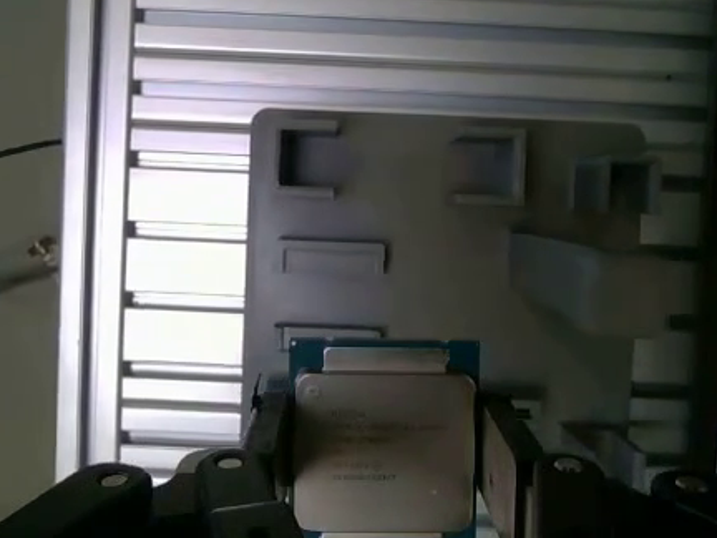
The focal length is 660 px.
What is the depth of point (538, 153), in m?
0.360
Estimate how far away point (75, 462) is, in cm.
37.1
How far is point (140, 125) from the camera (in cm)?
36.6
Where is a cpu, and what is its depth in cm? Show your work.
Pixel: (384, 447)
Edges: (294, 445), (475, 449)
Size in pixels = sqrt((475 - 294)^2 + (449 - 445)^2) = 181 px
Real size: about 4.3 cm
Depth = focal length * real size / size in pixels = 660 * 4.3 / 181 = 15.7 cm
